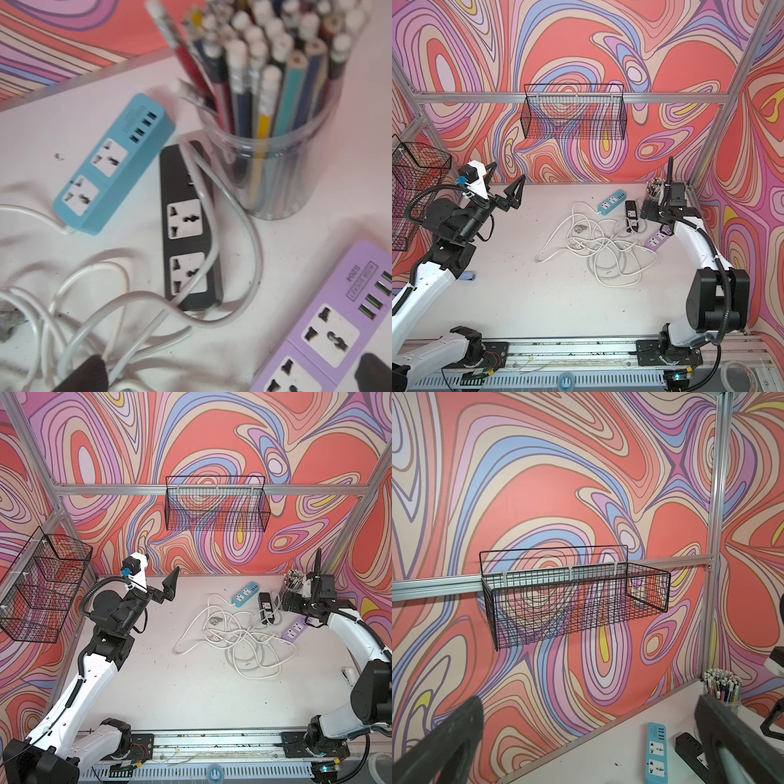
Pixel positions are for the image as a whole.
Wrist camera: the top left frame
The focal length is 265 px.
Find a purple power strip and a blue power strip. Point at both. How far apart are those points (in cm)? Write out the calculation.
Purple power strip: at (331, 340), depth ≈ 21.3 cm
Blue power strip: at (113, 163), depth ≈ 29.7 cm
Offset across the image ≈ 25.9 cm
Depth offset = 29.7 − 21.3 = 8.4 cm
Total distance = √(offset across the image² + depth offset²) = √(25.9² + 8.4²) = 27.2 cm
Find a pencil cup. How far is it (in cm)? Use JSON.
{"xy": [273, 180], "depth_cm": 18.4}
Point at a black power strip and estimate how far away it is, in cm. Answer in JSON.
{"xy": [188, 225], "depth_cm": 25.9}
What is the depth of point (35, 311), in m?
0.296
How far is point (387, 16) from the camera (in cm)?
30.4
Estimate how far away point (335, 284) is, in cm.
22.2
